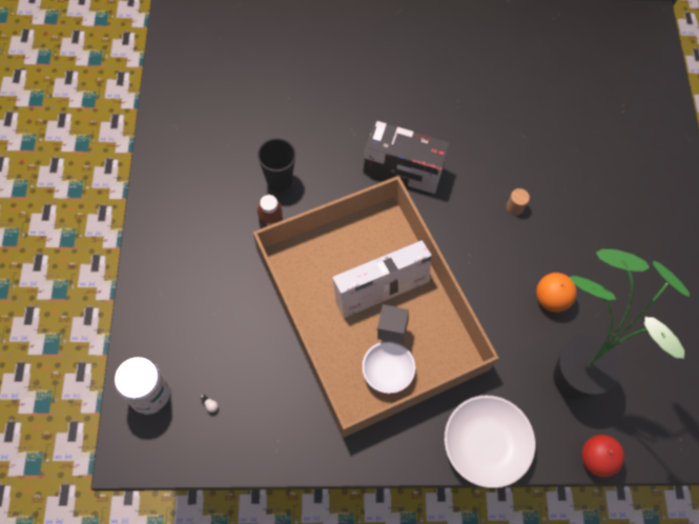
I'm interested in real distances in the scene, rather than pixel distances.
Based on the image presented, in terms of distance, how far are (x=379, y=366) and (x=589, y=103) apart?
29.82 inches

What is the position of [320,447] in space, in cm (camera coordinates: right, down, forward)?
(-5.1, 32.5, 133.0)

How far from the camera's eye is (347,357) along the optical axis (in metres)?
1.395

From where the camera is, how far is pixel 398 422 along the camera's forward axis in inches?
53.24

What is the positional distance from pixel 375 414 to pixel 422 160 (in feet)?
1.629

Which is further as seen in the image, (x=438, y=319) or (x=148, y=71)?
(x=148, y=71)

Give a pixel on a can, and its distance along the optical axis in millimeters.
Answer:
[142, 385], 1253 millimeters

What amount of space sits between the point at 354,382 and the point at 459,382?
191 millimetres

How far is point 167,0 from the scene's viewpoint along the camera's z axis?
1719 millimetres

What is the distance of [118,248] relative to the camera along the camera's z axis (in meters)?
2.338

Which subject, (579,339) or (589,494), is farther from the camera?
(589,494)

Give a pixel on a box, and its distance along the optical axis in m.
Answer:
(382, 279), 1.371 m

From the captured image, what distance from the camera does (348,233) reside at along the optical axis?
1.498 metres

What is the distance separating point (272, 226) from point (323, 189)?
0.170 m

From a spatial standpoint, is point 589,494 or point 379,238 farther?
point 589,494

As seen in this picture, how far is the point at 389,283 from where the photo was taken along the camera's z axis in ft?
4.573

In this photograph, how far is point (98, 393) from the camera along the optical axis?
2156 mm

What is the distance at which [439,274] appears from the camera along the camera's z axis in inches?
56.91

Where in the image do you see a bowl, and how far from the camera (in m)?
[490,441], 1.340 m

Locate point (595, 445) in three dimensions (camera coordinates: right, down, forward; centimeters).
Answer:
(42.2, 31.5, 128.9)
